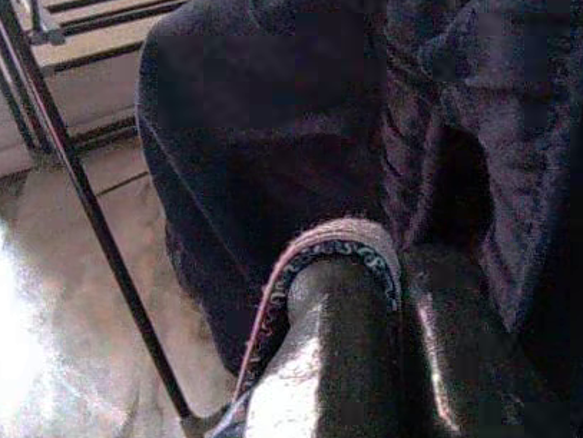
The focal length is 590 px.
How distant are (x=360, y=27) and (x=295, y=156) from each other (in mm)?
64

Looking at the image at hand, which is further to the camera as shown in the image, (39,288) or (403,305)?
(39,288)

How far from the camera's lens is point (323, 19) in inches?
7.30

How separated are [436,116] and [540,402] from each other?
0.105m

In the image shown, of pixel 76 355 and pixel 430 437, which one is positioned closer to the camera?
pixel 430 437

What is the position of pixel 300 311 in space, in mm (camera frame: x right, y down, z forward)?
(1, 12, 73)

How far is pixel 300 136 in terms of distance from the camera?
0.224 meters

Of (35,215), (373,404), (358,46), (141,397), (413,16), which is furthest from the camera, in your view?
(35,215)

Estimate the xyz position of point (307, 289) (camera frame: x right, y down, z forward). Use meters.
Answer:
(0.002, 0.009, 0.075)

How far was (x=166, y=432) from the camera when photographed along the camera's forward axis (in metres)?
0.795

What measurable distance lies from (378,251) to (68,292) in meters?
0.985

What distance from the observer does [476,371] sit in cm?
6.0

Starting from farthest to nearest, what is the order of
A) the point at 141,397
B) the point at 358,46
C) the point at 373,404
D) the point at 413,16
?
the point at 141,397
the point at 358,46
the point at 413,16
the point at 373,404

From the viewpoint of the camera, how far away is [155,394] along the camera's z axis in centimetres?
83.7

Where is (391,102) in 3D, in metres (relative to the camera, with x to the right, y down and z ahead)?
(0.030, -0.034, 0.170)

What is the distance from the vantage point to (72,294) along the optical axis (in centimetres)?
98.0

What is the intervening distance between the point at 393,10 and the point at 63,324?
900mm

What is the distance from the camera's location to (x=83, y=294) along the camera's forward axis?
978mm

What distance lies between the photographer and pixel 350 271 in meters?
0.075

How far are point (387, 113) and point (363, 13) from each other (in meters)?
0.030

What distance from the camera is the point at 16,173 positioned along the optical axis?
1209 mm

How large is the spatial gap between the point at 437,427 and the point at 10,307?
3.379 ft

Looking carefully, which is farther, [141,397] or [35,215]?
[35,215]
